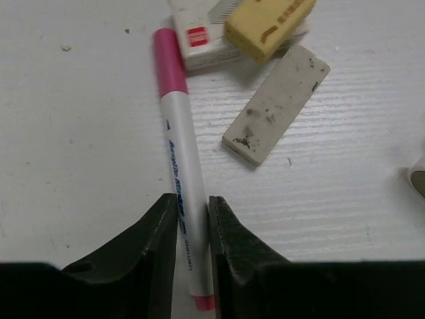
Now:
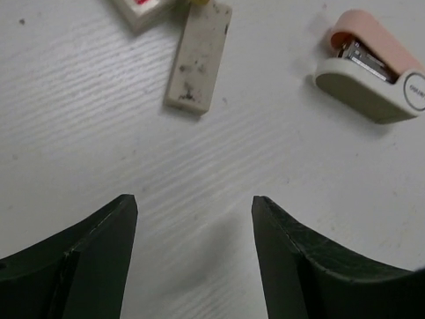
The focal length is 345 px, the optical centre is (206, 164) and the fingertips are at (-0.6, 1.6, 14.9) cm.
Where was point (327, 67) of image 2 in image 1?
out of view
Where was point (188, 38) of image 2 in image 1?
[268, 84]
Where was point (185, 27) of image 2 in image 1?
[270, 73]
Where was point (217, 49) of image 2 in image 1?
[296, 104]
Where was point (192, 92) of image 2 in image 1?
[250, 138]
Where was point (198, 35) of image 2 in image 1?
[280, 84]
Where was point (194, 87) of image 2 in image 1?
[255, 134]
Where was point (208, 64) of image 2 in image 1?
[279, 116]
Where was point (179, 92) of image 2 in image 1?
[235, 134]
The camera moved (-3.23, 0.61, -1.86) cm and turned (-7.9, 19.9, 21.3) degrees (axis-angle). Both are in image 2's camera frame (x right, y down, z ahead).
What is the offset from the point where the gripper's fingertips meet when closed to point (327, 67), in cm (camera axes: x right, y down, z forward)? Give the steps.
Match in image 1: out of view, so can't triangulate
Depth ≈ 17.5 cm
Right of the camera = (x - centre x) * depth / focal length = (327 - 206) * 17.5 / 345 = 6.1 cm
Down from the camera = (y - centre y) * depth / focal length = (67 - 164) * 17.5 / 345 = -4.9 cm
From the fingertips = (right, down, depth) - fingertips = (6.1, -4.9, 17.5) - (-0.6, 1.6, 14.9) = (6.7, -6.5, 2.6) cm
Between the fingers? no
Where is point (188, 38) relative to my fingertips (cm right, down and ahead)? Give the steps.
Match in image 1: (268, 84)
Lens distortion: small
Corrected for the turn = (268, 84) rotated by (7.9, -19.9, -21.3) degrees = (105, 36)
Shift in x = 105 - 188 = -83 px
Pixels from centre = 105 - 206 = -101 px
Depth = (focal length * move right - pixels from centre * move ahead) / shift = (345 * (-3.23) - (-101) * (-1.86)) / (-83) = (-1114.35 - 187.86) / (-83) = -1302.21 / (-83) = 15.7 cm
Right of the camera = (x - centre x) * depth / focal length = (188 - 206) * 15.7 / 345 = -0.8 cm
Down from the camera = (y - centre y) * depth / focal length = (38 - 164) * 15.7 / 345 = -5.7 cm
From the fingertips = (right, down, depth) - fingertips = (-0.8, -5.7, 15.7) - (-0.6, 1.6, 14.9) = (-0.2, -7.3, 0.8) cm
Between the fingers? no
